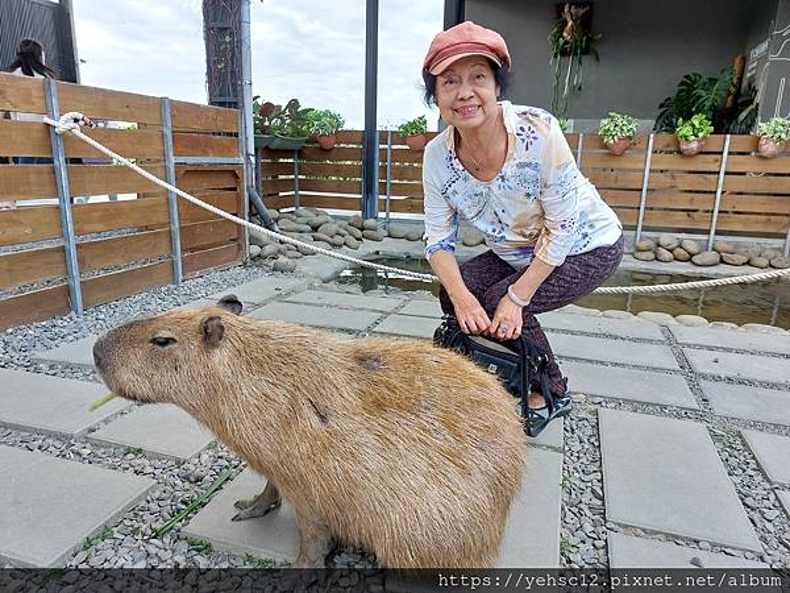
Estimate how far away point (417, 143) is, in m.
7.824
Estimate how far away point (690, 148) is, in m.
6.711
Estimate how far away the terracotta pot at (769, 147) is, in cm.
640.2
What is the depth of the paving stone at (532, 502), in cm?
177.1
